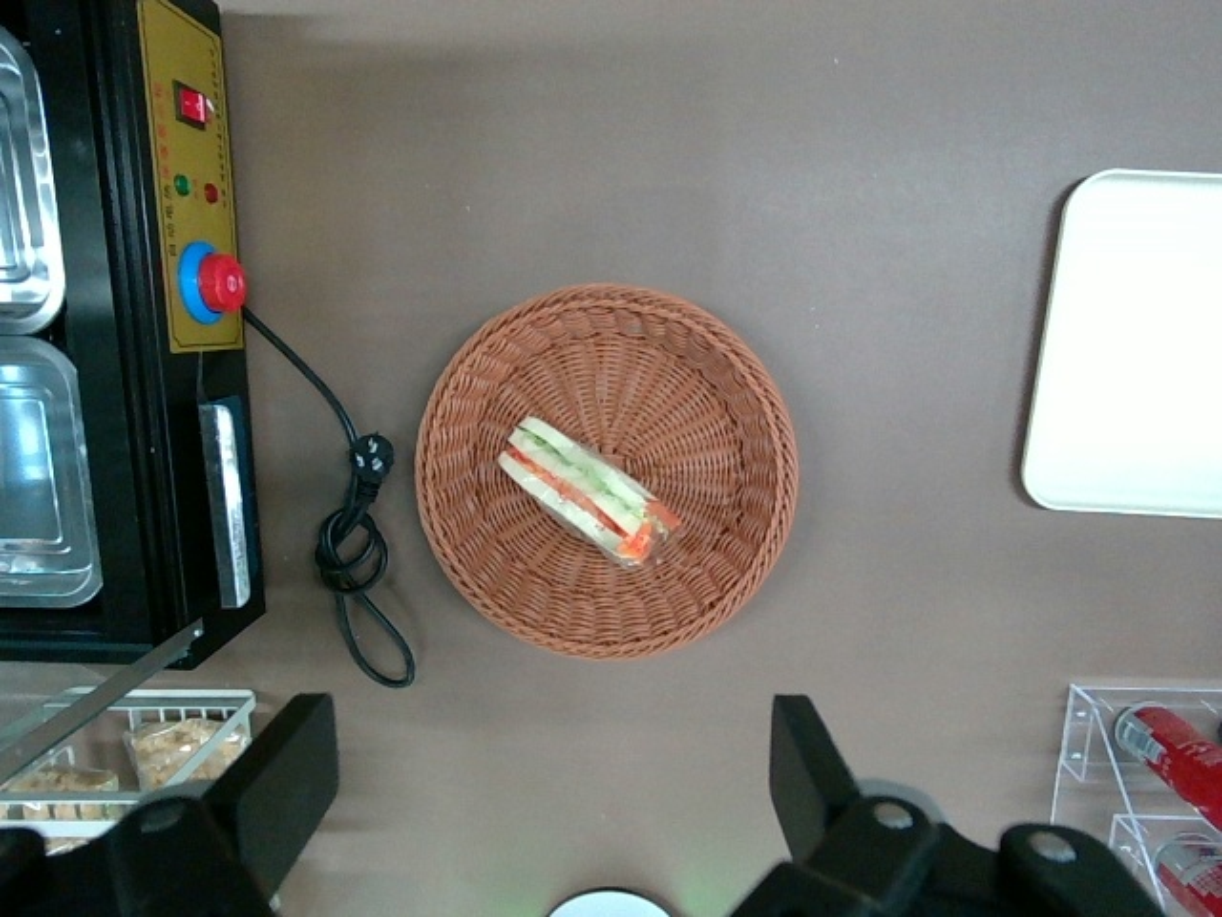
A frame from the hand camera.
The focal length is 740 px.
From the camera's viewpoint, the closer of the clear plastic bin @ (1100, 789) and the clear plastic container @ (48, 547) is the clear plastic container.
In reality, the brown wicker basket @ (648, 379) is 29.0 centimetres wide.
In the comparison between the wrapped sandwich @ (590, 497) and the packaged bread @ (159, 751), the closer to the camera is the wrapped sandwich.
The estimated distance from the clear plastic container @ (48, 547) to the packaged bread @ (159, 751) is 22.7 centimetres.
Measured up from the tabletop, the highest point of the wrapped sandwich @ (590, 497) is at 12.9 centimetres.
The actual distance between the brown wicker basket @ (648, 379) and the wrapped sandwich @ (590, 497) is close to 12.2 centimetres.
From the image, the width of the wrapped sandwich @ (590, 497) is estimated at 5.3 centimetres.
